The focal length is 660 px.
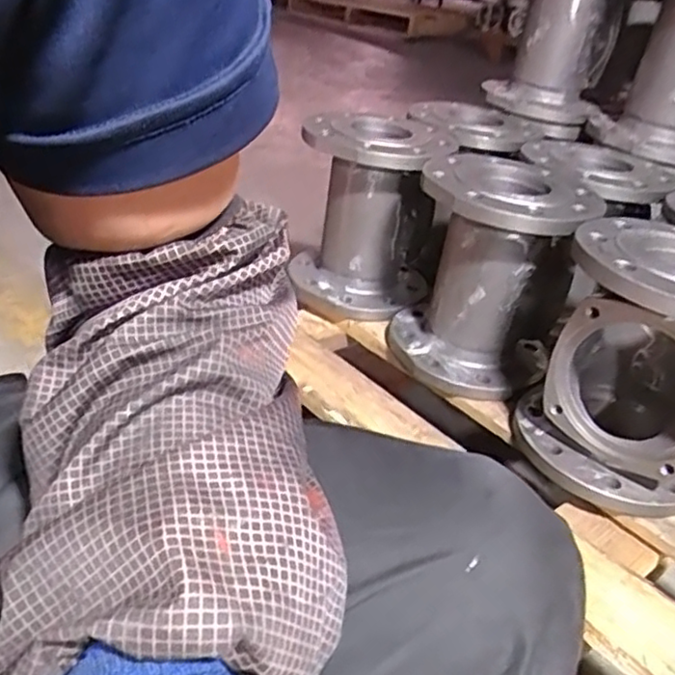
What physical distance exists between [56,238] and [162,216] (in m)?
0.06

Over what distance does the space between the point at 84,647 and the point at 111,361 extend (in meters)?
0.10

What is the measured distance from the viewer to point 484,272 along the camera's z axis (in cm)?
70.3

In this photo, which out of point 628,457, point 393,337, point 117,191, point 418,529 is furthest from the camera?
point 393,337

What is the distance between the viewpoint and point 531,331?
81.4cm

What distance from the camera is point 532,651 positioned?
22.8 cm

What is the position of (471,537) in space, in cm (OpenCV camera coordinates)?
(4.9, 7.4, 24.5)

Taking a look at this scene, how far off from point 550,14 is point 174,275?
2.780 ft

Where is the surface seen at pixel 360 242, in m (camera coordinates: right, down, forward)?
(0.029, -0.121, 0.844)

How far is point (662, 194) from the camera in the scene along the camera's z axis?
72.6 centimetres

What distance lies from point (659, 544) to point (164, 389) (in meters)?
0.54

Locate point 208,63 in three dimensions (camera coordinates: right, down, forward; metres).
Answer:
(-0.040, -0.085, 0.205)

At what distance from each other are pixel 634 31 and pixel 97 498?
3.717 ft

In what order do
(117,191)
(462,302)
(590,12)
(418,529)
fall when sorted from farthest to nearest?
1. (590,12)
2. (462,302)
3. (418,529)
4. (117,191)

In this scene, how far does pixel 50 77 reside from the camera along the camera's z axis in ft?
0.61

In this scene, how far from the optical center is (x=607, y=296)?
0.56m

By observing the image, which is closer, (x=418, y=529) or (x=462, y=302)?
(x=418, y=529)

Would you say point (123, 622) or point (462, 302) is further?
point (462, 302)

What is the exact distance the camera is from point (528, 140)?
85.4cm

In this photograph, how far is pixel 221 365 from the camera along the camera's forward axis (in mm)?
245

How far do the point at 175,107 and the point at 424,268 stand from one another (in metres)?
0.73

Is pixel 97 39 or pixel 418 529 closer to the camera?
pixel 97 39

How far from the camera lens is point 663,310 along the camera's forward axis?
1.713 ft
